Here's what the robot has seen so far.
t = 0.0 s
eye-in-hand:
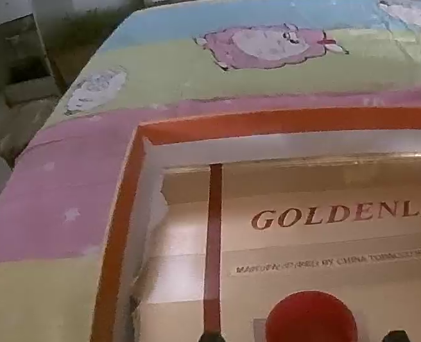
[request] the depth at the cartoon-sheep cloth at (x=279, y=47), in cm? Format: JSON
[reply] {"answer_cm": 33.4}
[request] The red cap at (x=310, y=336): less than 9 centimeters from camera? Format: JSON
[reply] {"answer": false}
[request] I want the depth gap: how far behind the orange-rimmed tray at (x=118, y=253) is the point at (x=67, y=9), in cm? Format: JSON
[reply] {"answer_cm": 156.3}
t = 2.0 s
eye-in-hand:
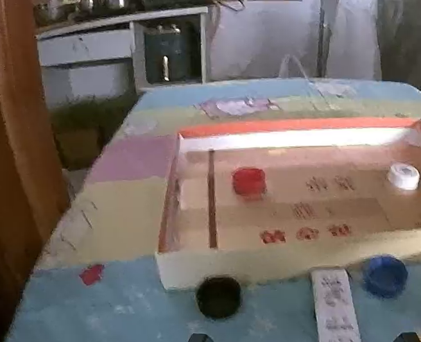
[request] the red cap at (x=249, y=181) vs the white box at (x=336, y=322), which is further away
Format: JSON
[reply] {"answer": "red cap"}
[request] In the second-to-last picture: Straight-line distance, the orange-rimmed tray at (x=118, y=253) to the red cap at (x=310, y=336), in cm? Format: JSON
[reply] {"answer_cm": 8.0}
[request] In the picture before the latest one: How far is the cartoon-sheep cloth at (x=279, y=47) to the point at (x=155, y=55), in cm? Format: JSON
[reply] {"answer_cm": 11.1}
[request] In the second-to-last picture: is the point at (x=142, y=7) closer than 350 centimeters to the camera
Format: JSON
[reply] {"answer": true}
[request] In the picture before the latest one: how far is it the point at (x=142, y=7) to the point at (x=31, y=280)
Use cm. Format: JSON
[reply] {"answer_cm": 173.9}
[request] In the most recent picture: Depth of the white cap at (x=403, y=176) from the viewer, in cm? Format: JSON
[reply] {"answer_cm": 34.5}
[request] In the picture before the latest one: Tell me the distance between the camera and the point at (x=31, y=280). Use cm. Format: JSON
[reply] {"answer_cm": 17.4}
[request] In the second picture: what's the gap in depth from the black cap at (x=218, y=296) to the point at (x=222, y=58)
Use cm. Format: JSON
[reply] {"answer_cm": 193.4}
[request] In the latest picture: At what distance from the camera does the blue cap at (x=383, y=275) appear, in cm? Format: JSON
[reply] {"answer_cm": 24.6}
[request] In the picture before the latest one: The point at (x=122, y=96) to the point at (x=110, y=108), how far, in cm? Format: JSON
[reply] {"answer_cm": 1.8}
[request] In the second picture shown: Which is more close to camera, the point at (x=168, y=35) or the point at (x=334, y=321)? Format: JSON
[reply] {"answer": "point at (x=334, y=321)"}
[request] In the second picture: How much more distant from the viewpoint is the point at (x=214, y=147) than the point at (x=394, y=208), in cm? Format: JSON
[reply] {"answer_cm": 13.8}
